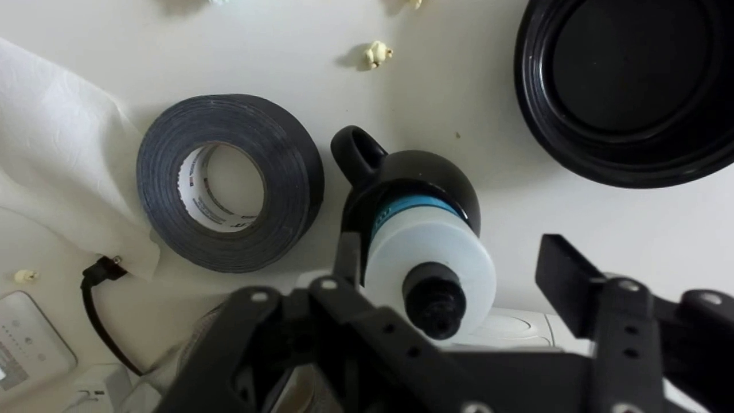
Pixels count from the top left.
Sliding the tape near (230, 242) over to the white cloth near (70, 139) would move it in the image in this vertical direction: up.
From the camera's view, relative to the tape near (230, 242), the white cloth near (70, 139) is on the left.
